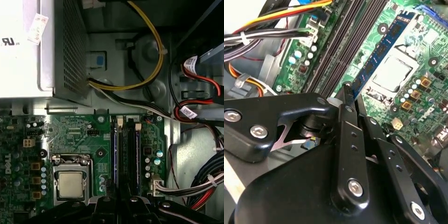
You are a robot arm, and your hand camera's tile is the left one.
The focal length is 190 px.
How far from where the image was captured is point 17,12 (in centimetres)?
9.3

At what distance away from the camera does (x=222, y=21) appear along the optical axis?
0.459 feet

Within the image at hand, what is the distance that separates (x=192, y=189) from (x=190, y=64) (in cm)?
12.0

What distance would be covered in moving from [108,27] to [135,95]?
92 mm

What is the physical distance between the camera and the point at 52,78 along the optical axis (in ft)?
0.30

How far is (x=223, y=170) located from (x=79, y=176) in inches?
6.16

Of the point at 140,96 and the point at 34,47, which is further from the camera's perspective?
the point at 140,96

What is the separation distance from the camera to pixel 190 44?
20.1cm

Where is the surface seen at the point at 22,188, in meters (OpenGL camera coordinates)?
(-0.116, -0.098, -0.232)

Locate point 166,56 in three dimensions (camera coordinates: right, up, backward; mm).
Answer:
(70, 71, -241)

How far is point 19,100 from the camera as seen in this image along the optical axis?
0.352 feet

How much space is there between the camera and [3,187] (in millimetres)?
231

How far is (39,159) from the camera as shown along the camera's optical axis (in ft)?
0.76

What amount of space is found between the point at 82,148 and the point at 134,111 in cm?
8.1

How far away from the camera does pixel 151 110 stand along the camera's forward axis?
22.6cm

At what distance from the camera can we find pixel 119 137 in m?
0.23

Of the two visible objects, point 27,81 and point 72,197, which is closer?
point 27,81

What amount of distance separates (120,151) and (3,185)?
0.16 m

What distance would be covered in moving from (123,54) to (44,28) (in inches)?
6.44

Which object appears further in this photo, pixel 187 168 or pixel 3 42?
pixel 187 168

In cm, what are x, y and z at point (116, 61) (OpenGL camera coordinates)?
(0.6, 6.6, -24.5)
